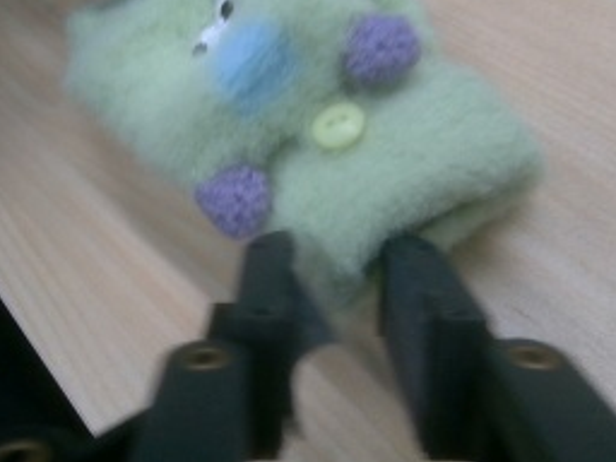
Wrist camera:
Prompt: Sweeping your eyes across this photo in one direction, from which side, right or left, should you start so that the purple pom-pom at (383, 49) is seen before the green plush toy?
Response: right

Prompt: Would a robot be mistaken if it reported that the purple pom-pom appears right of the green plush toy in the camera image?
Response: no

